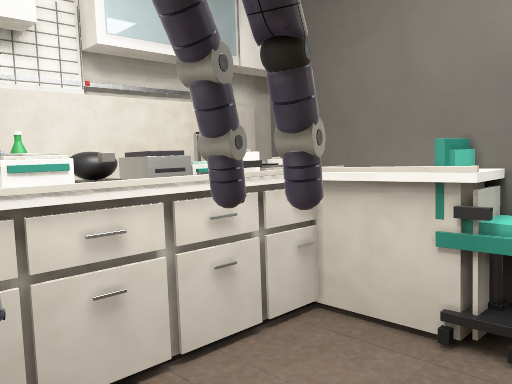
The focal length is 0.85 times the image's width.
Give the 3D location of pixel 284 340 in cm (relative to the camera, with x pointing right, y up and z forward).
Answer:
(15.8, -82.3, 243.0)

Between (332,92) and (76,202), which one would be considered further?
(332,92)

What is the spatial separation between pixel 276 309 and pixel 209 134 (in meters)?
2.451

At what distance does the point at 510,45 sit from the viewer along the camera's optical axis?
7.461 feet

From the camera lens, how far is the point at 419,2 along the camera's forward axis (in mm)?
2598

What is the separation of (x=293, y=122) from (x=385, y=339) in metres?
2.392

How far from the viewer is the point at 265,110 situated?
12.917 ft

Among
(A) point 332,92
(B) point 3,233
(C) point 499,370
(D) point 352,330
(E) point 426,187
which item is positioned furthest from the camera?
(A) point 332,92

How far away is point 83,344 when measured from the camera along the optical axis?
1.817 metres

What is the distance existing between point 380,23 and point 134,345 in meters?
2.360

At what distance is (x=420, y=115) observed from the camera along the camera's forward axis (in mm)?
2649

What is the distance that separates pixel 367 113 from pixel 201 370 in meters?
1.882

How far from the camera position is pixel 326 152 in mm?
3174

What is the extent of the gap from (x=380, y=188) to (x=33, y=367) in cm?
191.4

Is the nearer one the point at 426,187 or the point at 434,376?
the point at 434,376

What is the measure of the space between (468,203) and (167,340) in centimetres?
166.6

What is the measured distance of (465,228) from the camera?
7.250ft

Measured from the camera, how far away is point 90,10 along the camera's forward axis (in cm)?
261.4

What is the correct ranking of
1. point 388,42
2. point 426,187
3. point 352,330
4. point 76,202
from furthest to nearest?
1. point 388,42
2. point 352,330
3. point 426,187
4. point 76,202

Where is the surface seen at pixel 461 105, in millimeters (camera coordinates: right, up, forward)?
(1160, 488, 2473)

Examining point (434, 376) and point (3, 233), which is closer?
point (3, 233)

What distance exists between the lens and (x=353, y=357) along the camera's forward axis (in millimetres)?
2198

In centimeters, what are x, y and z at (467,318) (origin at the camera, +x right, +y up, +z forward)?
(104.6, -62.6, 216.8)
